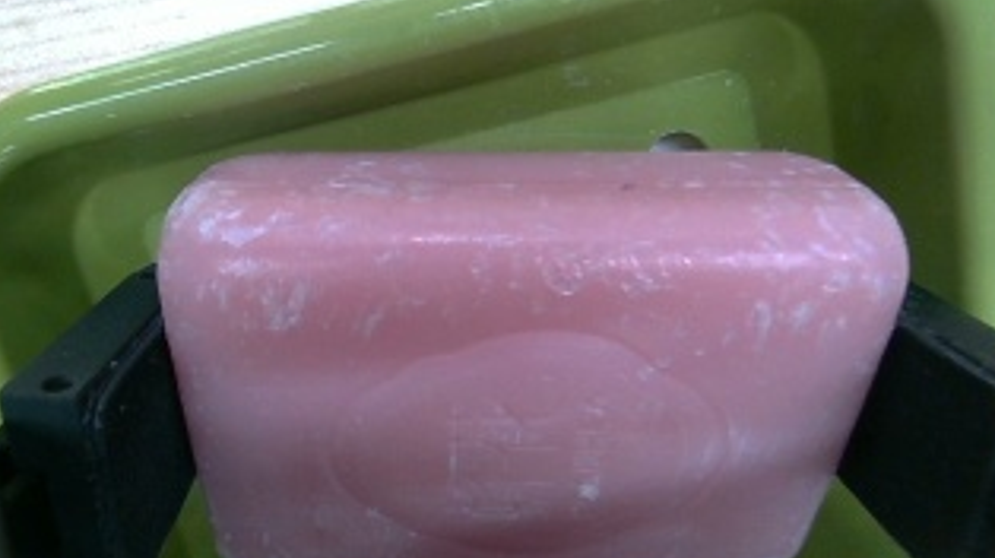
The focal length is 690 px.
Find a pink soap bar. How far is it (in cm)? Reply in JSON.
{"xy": [524, 353], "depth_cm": 7.0}
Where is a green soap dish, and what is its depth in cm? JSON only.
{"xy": [768, 23], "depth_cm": 9.6}
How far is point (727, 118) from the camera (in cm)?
10.4
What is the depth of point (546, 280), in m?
0.07
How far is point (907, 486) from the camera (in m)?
0.07
